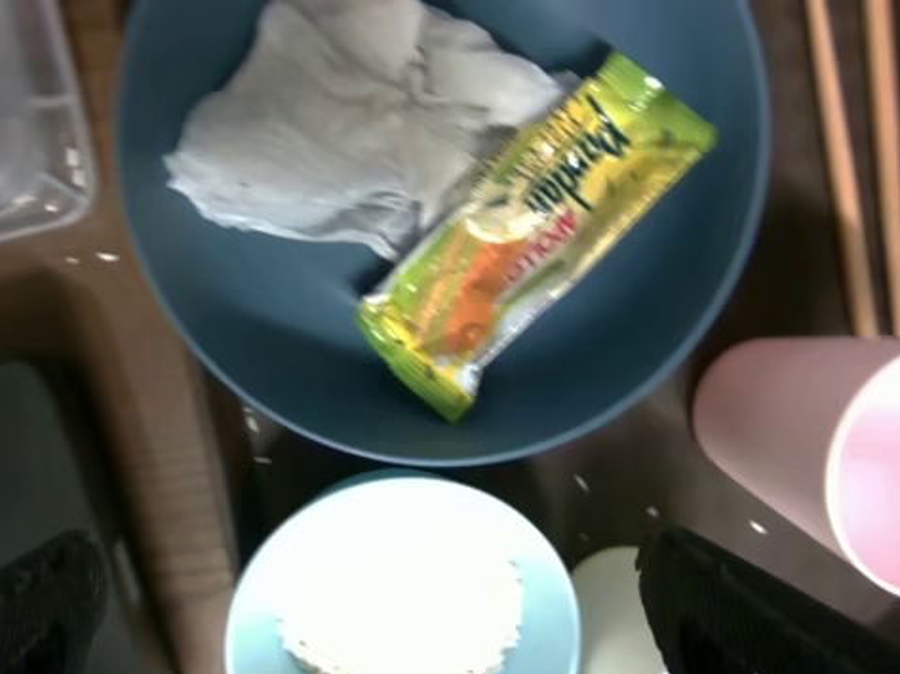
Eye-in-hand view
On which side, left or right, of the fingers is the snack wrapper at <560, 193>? right
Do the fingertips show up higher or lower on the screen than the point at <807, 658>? higher
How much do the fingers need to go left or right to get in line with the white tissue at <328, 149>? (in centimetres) left: 1.3
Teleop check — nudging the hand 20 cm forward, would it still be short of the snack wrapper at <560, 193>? no
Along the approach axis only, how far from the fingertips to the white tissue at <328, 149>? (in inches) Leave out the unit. 5.8
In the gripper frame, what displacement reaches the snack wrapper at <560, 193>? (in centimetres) right: 6.8, up: 2.5, forward: 14.7
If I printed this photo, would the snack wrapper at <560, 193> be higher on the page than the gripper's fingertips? yes
